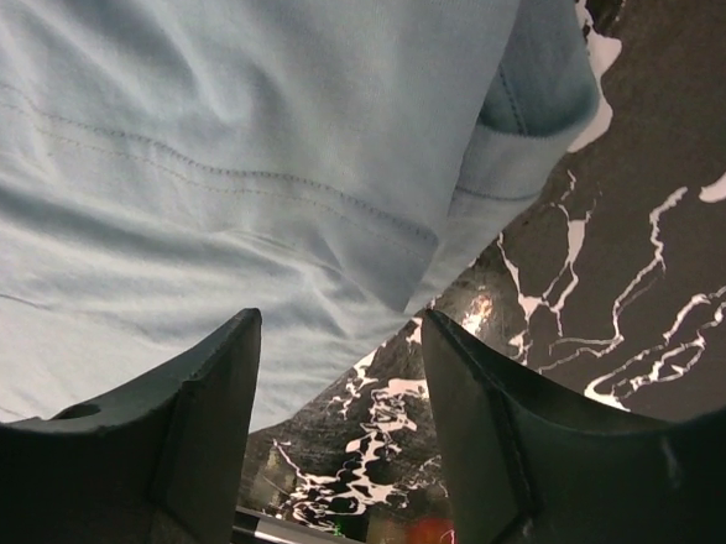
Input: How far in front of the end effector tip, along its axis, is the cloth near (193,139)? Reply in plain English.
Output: 3.9 cm ahead.
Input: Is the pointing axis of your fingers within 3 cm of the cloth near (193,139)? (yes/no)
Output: No.
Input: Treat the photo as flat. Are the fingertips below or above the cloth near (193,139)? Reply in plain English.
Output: The fingertips appear below the cloth near (193,139) in the photo.
